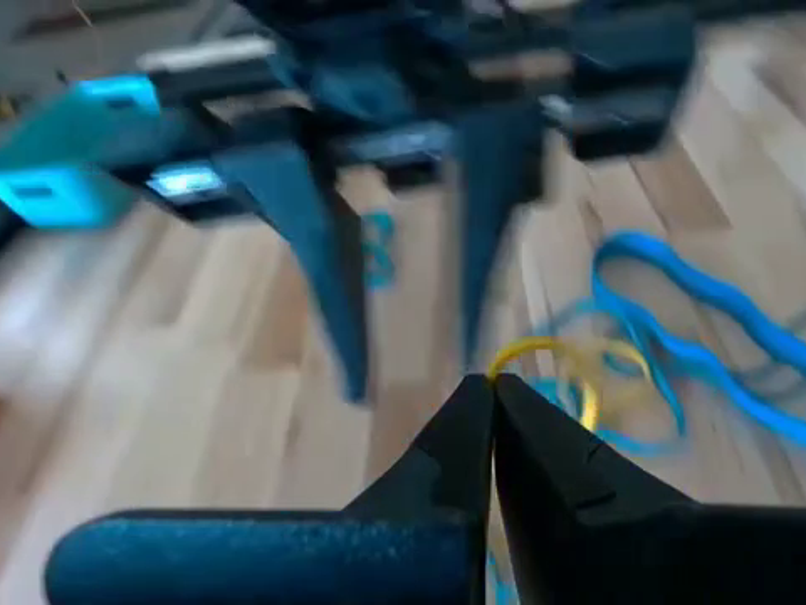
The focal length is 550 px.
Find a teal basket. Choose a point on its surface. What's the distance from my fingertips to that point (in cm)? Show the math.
Where the fingertips would meet: at (495, 402), depth: about 11.0 cm
Teal basket: at (44, 175), depth: about 39.8 cm
Forward = object depth - fingertip depth = 39.8 - 11.0 = 28.8 cm
Right of the fingertips: about -30.6 cm
Down from the fingertips: about -11.6 cm
Distance = sqrt(forward^2 + right^2 + down^2) = sqrt(28.8^2 + (-30.6)^2 + (-11.6)^2) = 43.6 cm
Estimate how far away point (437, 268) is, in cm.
34.6
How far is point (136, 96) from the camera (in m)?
0.50
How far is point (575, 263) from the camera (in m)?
0.33
